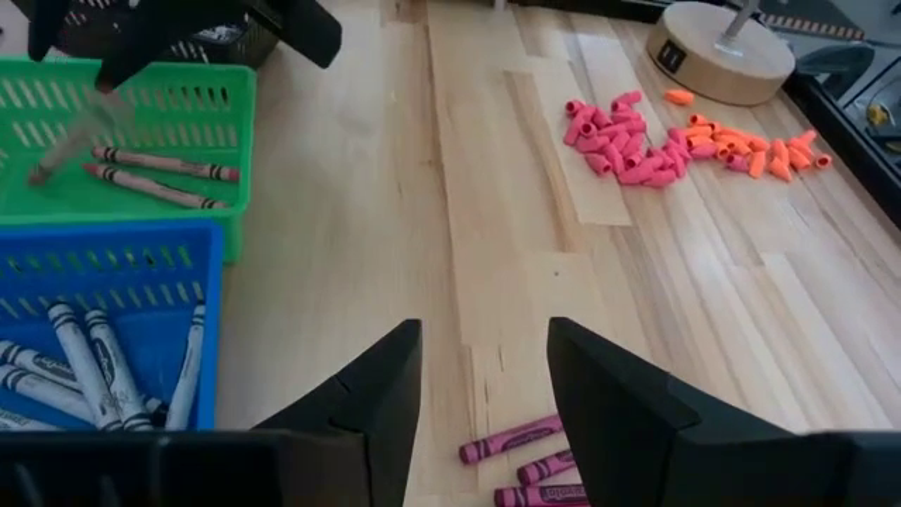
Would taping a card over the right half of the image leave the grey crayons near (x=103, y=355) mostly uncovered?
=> yes
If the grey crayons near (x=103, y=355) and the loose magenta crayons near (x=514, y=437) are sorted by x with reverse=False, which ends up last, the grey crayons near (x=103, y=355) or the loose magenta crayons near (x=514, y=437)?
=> the loose magenta crayons
